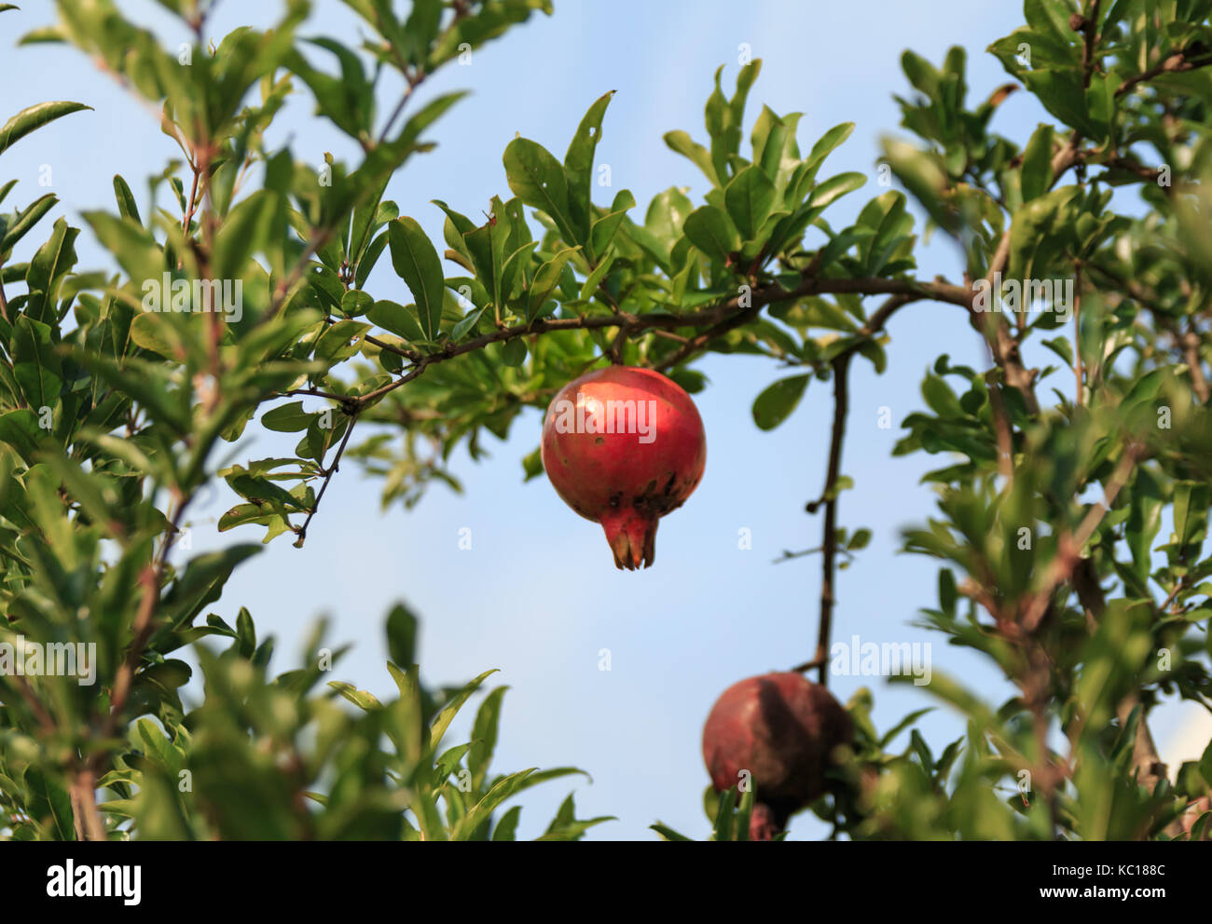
1. Let me know the depth of the red pomegranate fruit at (623, 453). Answer in a sentence.
Measured from the camera, the red pomegranate fruit at (623, 453) is 750 mm away.
2. distance camera the green leaf at (583, 168)
Answer in a sentence.
From where the picture was taken, the green leaf at (583, 168) is about 763 mm away.
3. what is distance of the spot at pixel (1141, 55) to the camera
Answer in a sentence.
Along the camera's viewing axis, the spot at pixel (1141, 55) is 887 mm out.
4. Which is closer: the spot at pixel (0, 366), the spot at pixel (69, 580)? Answer in a sentence.
Weighing the spot at pixel (0, 366) against the spot at pixel (69, 580) for camera distance, the nearer is the spot at pixel (69, 580).
5. distance the green leaf at (583, 168) and the red pomegranate fruit at (623, 453)
Answer in a sentence.
The real-world distance between the green leaf at (583, 168) and the red pomegranate fruit at (623, 453) is approximately 147 mm.
6. What's the distance to the spot at pixel (423, 30) from the camera position? Answer in a sentence.
From where the picture was taken, the spot at pixel (423, 30) is about 520 mm away.
7. Estimate the true distance between the spot at pixel (423, 30) and the spot at pixel (0, 366). Answer in a sentence.
distance from the spot at pixel (423, 30) to the spot at pixel (0, 366) is roughly 319 mm
